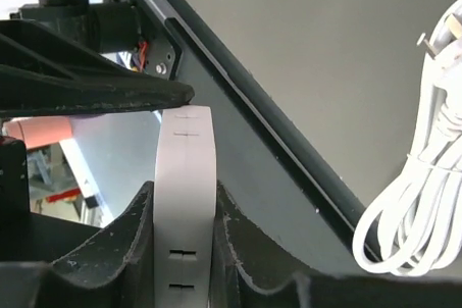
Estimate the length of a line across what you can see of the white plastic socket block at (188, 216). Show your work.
Real size ≈ 1.6 cm
Edges: (153, 215), (213, 217)
Size in pixels = √((213 − 153)² + (217 − 215)²) = 60 px
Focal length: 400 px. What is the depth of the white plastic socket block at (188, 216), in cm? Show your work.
Depth = focal length × real size / size in pixels = 400 × 1.6 / 60 = 10.7 cm
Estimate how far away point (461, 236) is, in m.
0.23
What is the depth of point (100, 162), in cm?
79.0
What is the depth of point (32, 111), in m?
0.13
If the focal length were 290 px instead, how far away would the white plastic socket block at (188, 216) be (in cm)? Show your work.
Depth = focal length × real size / size in pixels = 290 × 1.6 / 60 = 7.7 cm
